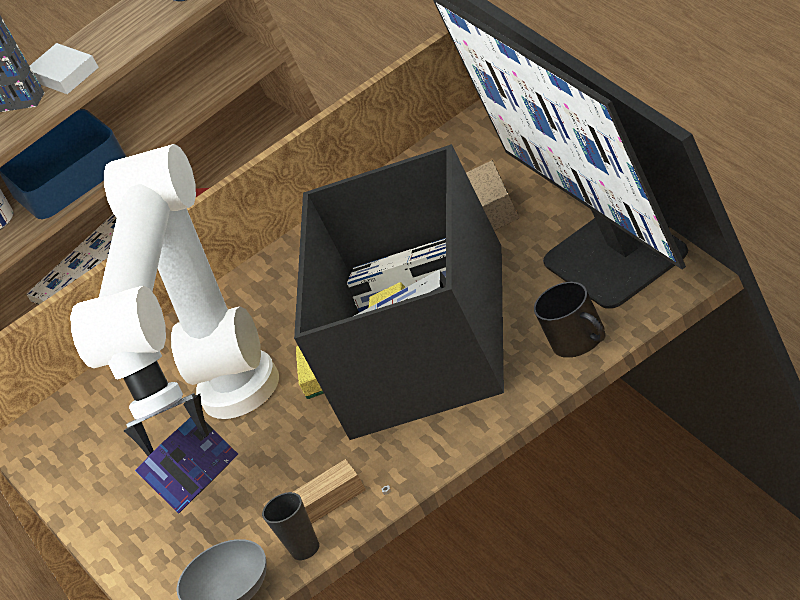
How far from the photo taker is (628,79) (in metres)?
7.11

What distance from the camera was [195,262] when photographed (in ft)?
17.96

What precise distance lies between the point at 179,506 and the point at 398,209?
0.67 metres

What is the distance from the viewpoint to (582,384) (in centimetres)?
527.9

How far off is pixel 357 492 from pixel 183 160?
615 millimetres

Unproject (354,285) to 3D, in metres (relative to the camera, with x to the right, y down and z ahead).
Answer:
(-0.074, -0.023, 5.563)

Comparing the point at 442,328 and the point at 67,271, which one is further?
the point at 67,271

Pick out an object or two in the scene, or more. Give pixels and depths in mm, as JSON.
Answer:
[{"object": "box", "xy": [186, 464], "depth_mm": 5235}, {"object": "cup", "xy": [291, 525], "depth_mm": 5171}]

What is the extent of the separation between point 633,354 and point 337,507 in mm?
513

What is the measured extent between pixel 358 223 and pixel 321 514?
0.56 metres

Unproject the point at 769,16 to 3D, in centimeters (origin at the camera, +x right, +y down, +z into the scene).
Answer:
(76.1, -58.4, 707.8)

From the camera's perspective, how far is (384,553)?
6.25m

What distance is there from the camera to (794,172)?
663.9cm

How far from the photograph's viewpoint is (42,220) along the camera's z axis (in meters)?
6.17

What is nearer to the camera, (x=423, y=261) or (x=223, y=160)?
(x=423, y=261)

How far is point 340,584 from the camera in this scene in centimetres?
623.4

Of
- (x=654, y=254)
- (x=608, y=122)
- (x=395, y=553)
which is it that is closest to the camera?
(x=608, y=122)

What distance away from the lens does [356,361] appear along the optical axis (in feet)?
17.41
